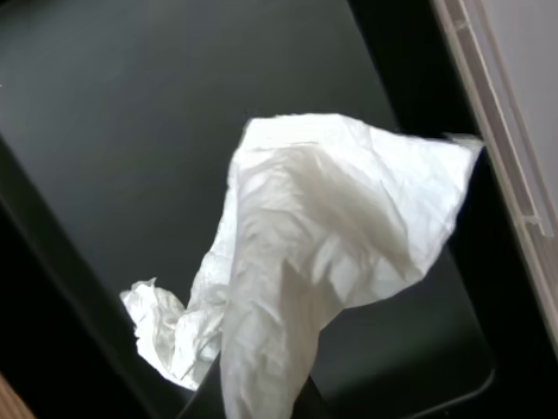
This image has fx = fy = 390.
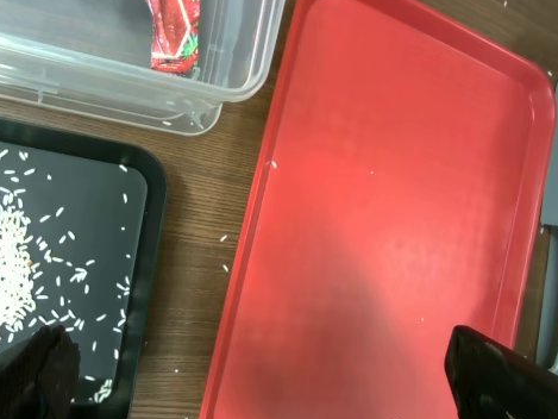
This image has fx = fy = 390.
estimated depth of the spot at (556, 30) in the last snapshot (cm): 43
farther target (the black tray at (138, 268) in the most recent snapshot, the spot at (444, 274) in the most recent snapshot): spot at (444, 274) in the most recent snapshot
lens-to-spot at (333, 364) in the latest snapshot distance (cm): 33
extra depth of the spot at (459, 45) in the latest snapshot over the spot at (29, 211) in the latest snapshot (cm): 13
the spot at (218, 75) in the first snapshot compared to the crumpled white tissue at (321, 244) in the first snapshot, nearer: crumpled white tissue at (321, 244) in the first snapshot
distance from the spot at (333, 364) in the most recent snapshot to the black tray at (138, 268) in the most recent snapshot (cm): 18
